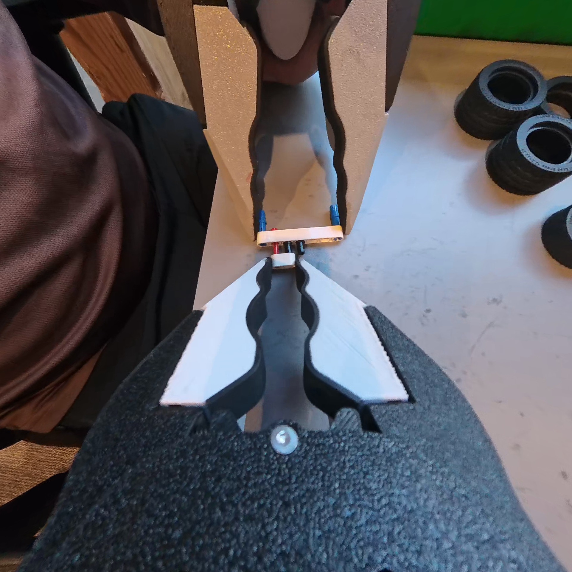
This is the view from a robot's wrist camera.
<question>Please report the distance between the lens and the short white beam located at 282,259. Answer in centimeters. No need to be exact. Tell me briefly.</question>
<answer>The short white beam located at 282,259 lies at roughly 15 centimeters from the camera.</answer>
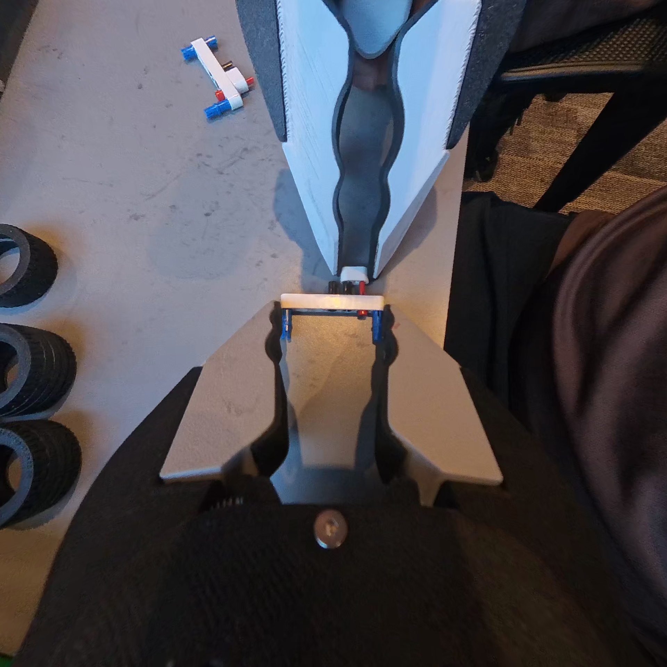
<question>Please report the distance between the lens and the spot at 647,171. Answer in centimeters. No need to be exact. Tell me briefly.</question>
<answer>The spot at 647,171 lies at roughly 95 centimeters from the camera.</answer>
